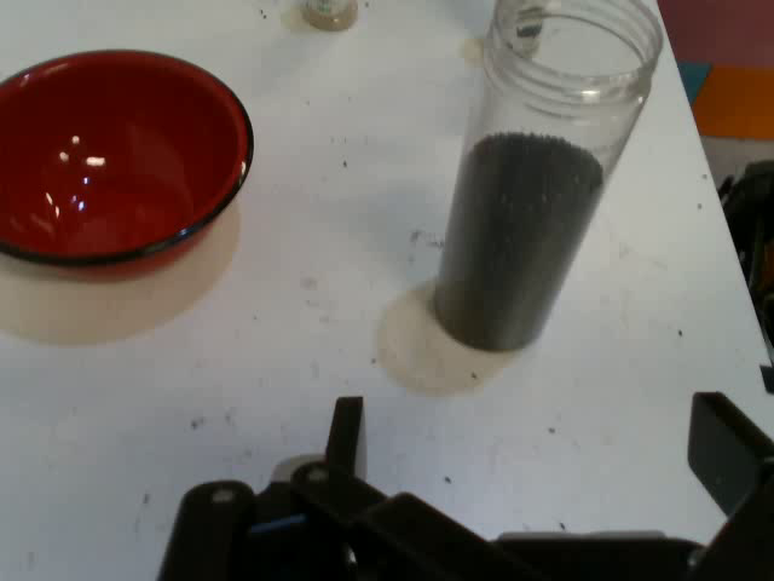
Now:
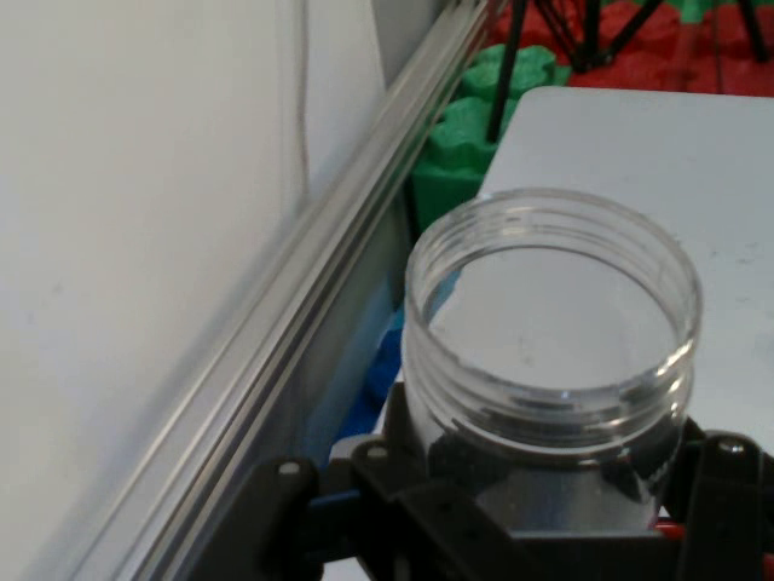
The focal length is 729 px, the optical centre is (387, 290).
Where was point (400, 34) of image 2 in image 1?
out of view
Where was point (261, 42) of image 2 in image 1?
out of view
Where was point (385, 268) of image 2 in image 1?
out of view
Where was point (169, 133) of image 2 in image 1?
out of view
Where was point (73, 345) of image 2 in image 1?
out of view
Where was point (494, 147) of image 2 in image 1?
out of view
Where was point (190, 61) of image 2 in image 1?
out of view
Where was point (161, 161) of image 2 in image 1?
out of view
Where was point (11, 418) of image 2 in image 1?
out of view
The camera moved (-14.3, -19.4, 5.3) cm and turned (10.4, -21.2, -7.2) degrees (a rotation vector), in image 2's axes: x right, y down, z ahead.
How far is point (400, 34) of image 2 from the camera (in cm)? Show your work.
In image 1: out of view, so can't triangulate
Depth by eye ≈ 102.5 cm
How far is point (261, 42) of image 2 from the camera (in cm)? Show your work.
In image 1: out of view, so can't triangulate
Depth by eye ≈ 72.5 cm
